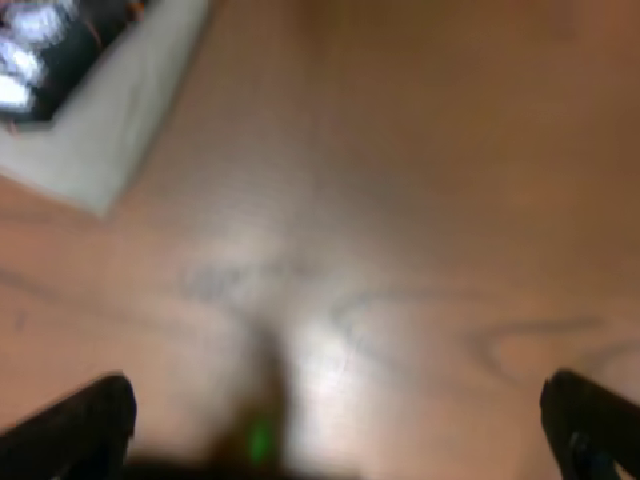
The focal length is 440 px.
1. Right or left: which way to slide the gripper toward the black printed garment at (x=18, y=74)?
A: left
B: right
A: left
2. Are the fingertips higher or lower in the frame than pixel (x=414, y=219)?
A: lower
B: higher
A: lower
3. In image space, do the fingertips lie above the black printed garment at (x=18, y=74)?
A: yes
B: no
B: no
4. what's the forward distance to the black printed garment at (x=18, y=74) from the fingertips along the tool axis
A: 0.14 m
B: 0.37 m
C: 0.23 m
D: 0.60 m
A: 0.14 m
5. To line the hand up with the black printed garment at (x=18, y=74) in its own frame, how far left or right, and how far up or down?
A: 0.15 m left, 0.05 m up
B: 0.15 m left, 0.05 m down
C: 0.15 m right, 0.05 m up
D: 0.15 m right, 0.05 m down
A: 0.15 m left, 0.05 m up
